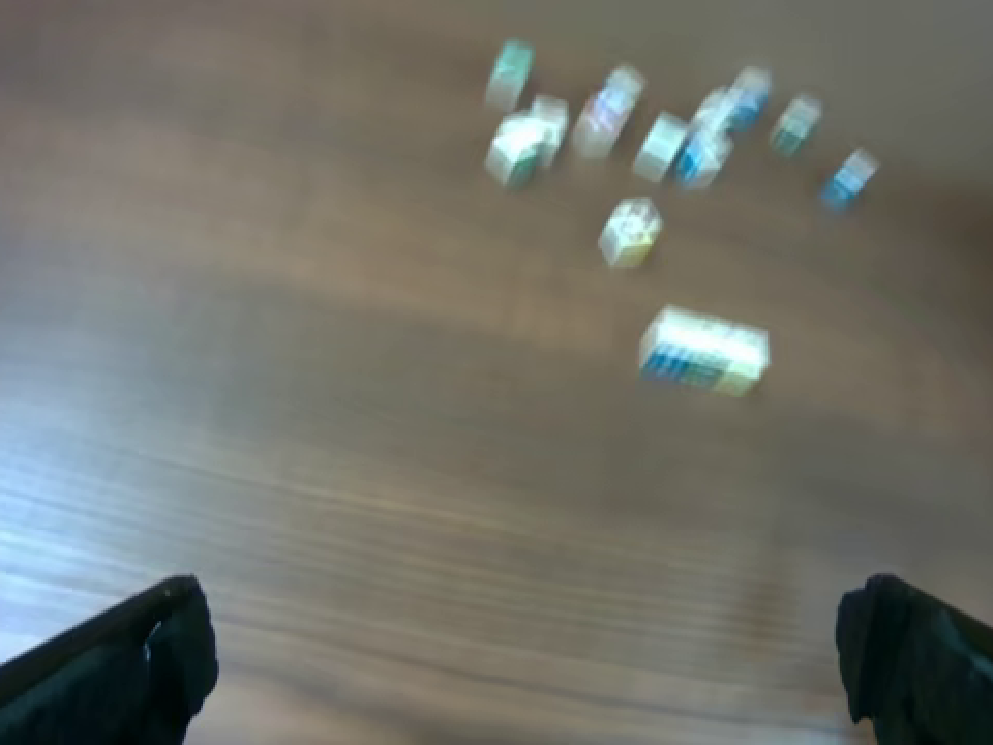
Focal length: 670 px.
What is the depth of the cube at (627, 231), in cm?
55.4
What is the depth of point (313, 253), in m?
0.474
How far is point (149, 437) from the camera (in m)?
0.379
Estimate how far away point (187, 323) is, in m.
0.420
